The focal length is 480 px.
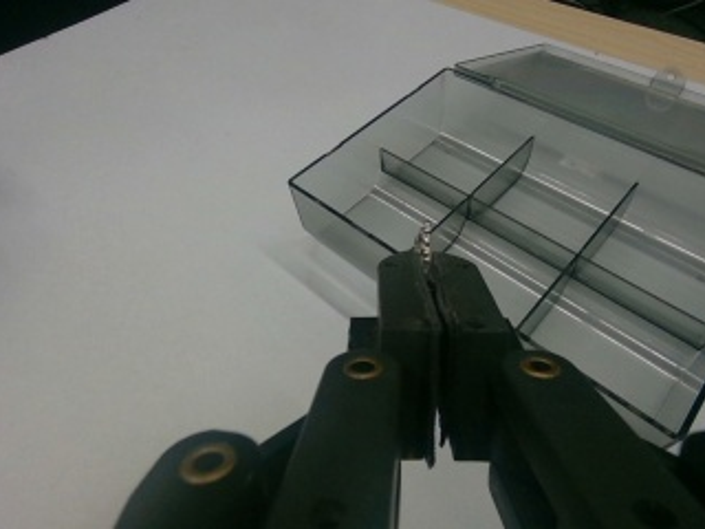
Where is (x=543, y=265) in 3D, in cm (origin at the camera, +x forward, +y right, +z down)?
(22.9, 9.3, 0.1)

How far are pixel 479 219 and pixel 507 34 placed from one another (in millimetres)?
214

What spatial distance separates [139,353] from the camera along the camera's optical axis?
232 millimetres

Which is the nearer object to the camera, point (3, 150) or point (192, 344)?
point (192, 344)

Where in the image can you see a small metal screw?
[424, 239]

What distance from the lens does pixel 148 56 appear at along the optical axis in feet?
1.350

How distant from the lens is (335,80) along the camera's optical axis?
1.174 ft

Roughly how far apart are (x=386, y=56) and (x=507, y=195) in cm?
17.5

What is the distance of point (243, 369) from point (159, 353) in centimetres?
4.3

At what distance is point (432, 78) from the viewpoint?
10.49 inches

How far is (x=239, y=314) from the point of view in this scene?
0.238 meters

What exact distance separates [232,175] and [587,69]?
0.257 meters

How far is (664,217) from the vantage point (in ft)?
0.778

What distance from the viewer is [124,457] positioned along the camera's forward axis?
202mm

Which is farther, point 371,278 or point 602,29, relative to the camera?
point 602,29

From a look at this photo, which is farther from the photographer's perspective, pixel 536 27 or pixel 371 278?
pixel 536 27

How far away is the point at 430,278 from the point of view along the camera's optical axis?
0.096 m

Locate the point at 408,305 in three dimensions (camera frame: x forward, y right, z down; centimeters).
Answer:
(8.5, 1.0, 0.7)

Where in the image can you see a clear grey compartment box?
[567,232]
